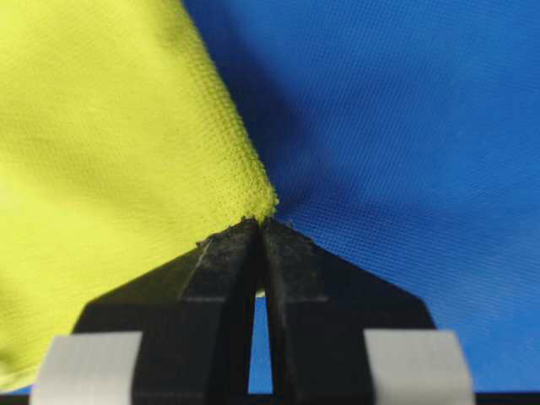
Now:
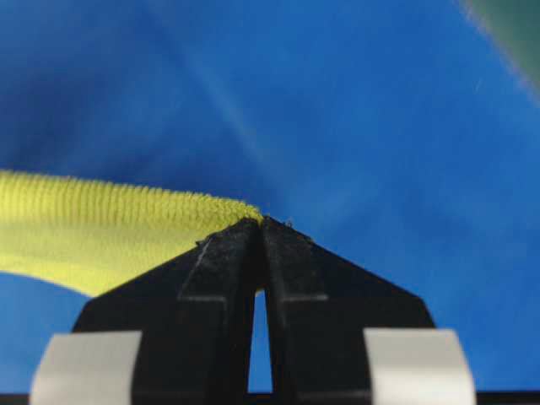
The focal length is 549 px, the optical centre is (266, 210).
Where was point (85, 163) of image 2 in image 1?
out of view
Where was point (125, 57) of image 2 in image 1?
out of view
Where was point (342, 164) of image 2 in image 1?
out of view
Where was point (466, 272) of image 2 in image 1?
out of view
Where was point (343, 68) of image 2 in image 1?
out of view
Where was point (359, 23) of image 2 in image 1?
out of view
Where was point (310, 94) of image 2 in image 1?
out of view
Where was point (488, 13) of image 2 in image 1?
out of view
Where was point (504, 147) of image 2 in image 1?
out of view
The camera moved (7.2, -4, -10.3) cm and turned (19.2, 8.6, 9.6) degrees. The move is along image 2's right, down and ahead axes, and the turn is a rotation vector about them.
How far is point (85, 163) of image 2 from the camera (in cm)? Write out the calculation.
Match in image 1: out of view, so can't triangulate
Depth: about 33.6 cm
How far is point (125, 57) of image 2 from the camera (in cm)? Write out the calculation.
Match in image 1: out of view, so can't triangulate
Depth: about 35.3 cm
